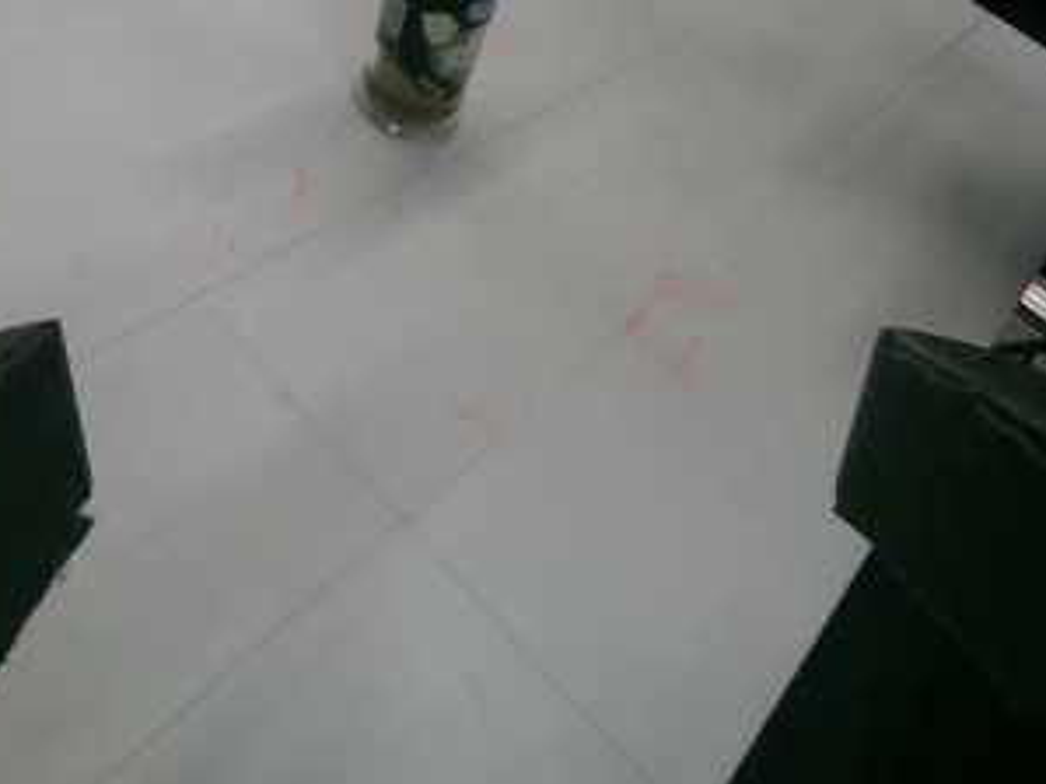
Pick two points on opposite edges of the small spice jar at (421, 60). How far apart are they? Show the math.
Physical span ≈ 3.2 cm
Opposite edges: (381, 47), (467, 76)
Apparent span = √((467 − 381)² + (76 − 47)²) = 91 px
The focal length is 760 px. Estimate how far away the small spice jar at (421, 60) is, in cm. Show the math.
Depth = focal length × physical span / apparent span = 760 × 3.2 / 91 = 26.7 cm
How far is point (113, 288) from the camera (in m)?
0.22
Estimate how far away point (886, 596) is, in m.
0.24
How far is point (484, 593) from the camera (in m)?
0.20
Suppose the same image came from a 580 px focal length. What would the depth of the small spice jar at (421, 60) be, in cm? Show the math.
Depth = focal length × physical span / apparent span = 580 × 3.2 / 91 = 20.4 cm
